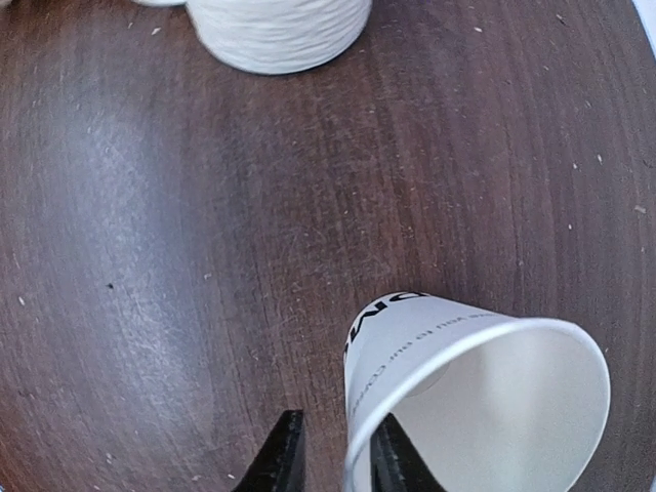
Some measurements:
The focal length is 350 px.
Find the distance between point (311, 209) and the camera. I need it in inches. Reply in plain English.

From the lens, point (311, 209) is about 7.0 in away.

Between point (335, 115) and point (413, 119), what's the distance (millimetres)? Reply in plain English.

The actual distance between point (335, 115) and point (413, 119) is close to 43 mm.

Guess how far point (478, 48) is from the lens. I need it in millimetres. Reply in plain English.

The z-distance from the camera to point (478, 48) is 181 mm.

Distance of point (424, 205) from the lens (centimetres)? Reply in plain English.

In this image, the depth of point (424, 205) is roughly 18.3 cm.

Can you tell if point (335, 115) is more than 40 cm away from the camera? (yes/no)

no

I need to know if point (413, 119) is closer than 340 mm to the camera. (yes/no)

yes

